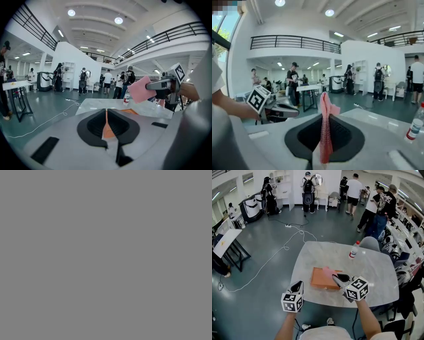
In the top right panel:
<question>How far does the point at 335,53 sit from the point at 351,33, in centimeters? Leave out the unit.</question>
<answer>353</answer>
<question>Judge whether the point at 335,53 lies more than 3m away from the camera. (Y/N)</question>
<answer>Y.</answer>
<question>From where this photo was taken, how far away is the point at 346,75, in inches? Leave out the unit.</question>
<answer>121</answer>
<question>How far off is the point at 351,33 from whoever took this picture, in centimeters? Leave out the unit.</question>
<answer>488</answer>
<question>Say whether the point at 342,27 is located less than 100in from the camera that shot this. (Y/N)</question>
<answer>N.</answer>
